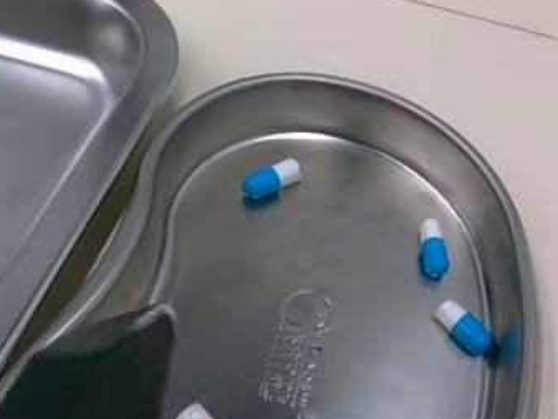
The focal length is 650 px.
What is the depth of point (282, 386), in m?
0.179
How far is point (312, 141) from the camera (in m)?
0.224
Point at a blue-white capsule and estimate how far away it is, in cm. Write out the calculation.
Location: (462, 325)
Edge pixels: (442, 304), (487, 350)
Size in the image = sqrt((487 - 442)**2 + (350 - 304)**2) = 64 px
True size ~ 1.9 cm
Distance from the camera = focal length * true size / size in the image = 650 * 1.9 / 64 = 19.3 cm
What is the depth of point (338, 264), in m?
0.206
